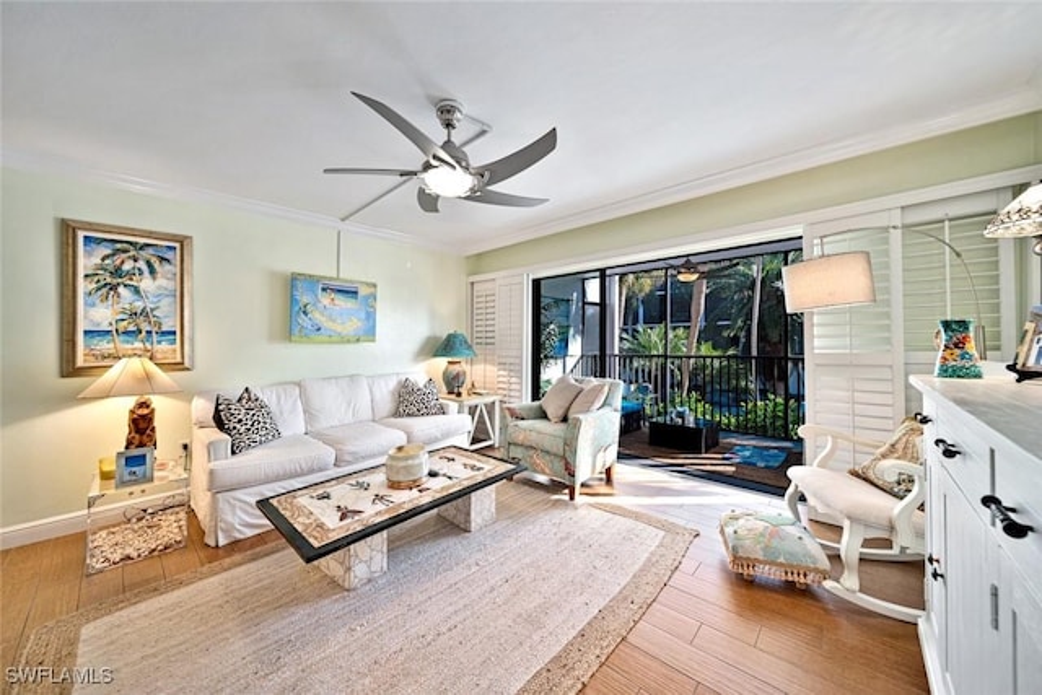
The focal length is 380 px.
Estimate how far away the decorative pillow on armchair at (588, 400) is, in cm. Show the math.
Endpoints: (567, 418), (609, 384)
Actual size ≈ 46.1 cm
Apparent size = √((609 − 567)² + (418 − 384)²) = 54 px
Distance from the camera = focal length × actual size ÷ apparent size = 380 × 46.1 ÷ 54 = 324.4 cm
